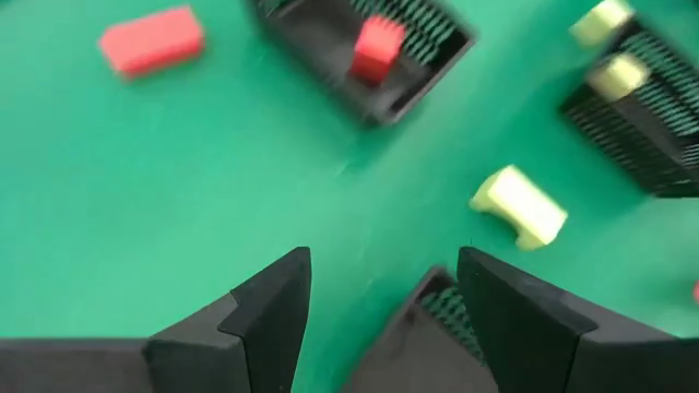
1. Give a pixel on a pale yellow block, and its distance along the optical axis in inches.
(617, 74), 13.3 inches
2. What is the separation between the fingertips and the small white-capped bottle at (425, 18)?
I can't tell, because I don't see any small white-capped bottle.
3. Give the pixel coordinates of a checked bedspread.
I can't spot any checked bedspread.
